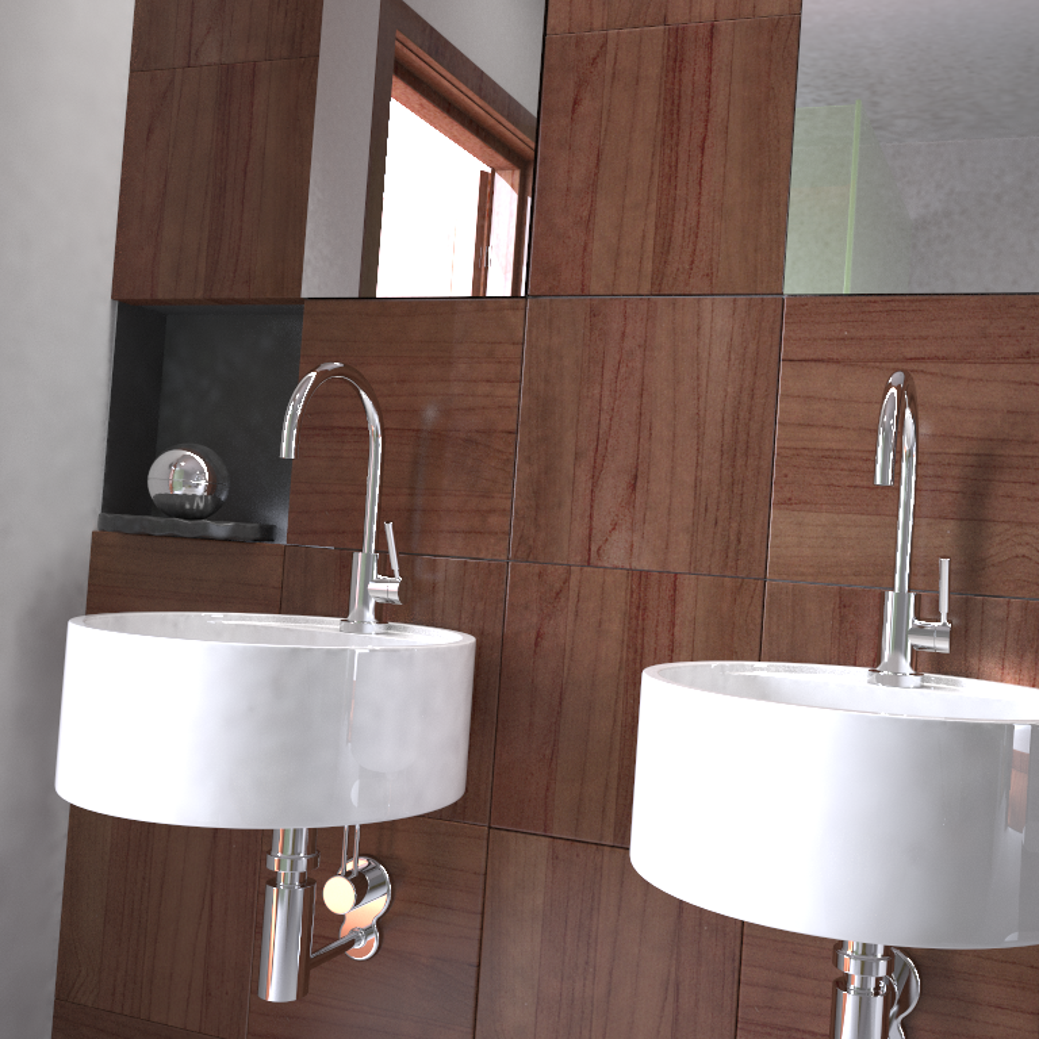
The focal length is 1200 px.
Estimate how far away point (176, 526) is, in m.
1.581
